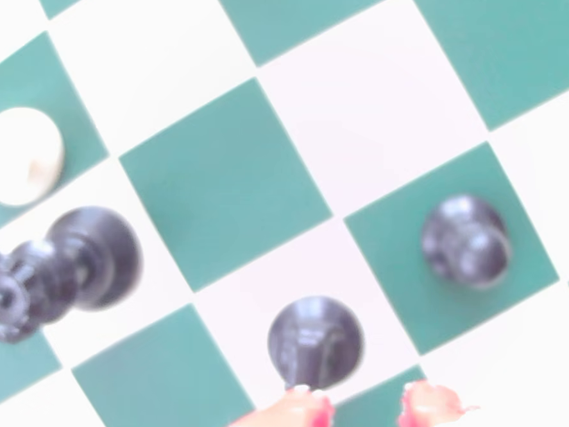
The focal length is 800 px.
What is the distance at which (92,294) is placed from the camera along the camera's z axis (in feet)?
0.54

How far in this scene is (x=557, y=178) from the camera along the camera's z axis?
0.543 feet

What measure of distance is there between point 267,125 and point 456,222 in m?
0.04

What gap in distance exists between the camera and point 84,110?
0.17 meters

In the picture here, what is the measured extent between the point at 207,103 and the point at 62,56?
3.7 centimetres

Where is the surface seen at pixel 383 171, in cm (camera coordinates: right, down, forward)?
(2.1, -0.9, 16.9)

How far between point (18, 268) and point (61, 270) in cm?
1.4

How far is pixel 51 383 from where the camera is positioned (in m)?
0.18

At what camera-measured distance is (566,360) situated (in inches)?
6.66

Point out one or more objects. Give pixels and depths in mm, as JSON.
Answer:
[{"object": "black knight", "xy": [315, 341], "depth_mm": 142}]

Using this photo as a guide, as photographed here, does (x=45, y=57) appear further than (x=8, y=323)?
Yes

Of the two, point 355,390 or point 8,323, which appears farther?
point 355,390

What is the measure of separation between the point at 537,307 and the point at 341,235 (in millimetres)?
47

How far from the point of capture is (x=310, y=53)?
168mm

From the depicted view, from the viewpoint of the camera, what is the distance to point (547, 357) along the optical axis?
6.68 inches

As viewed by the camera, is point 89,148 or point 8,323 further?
point 89,148

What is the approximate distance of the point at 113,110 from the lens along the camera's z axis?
0.571 feet

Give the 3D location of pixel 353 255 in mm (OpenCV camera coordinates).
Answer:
(15, 9, 172)
